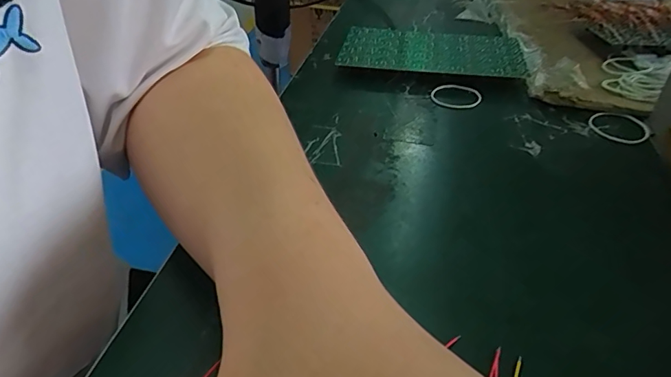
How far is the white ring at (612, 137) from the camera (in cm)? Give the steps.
Endpoints: (588, 120), (650, 135)
True size ≈ 5.3 cm
Size in pixels = √((650 - 588)² + (135 - 120)²) = 64 px
Focal length ≈ 470 px
Distance from the camera = focal length × true size / size in pixels = 470 × 5.3 / 64 = 38.9 cm
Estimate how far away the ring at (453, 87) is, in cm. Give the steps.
Endpoints: (429, 93), (482, 100)
True size ≈ 4.8 cm
Size in pixels = √((482 - 429)² + (100 - 93)²) = 53 px
Distance from the camera = focal length × true size / size in pixels = 470 × 4.8 / 53 = 42.6 cm
